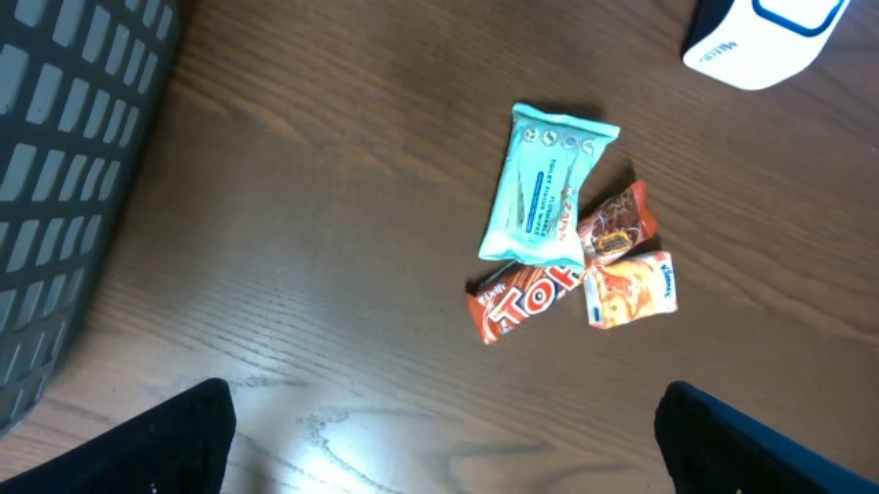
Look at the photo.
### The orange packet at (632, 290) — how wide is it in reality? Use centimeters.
5.1

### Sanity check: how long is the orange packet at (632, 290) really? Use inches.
3.0

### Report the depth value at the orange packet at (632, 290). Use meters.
0.372

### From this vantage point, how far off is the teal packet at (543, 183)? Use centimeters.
34.9

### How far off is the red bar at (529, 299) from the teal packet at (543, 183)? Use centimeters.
9.4

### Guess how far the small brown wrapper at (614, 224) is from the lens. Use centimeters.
36.6

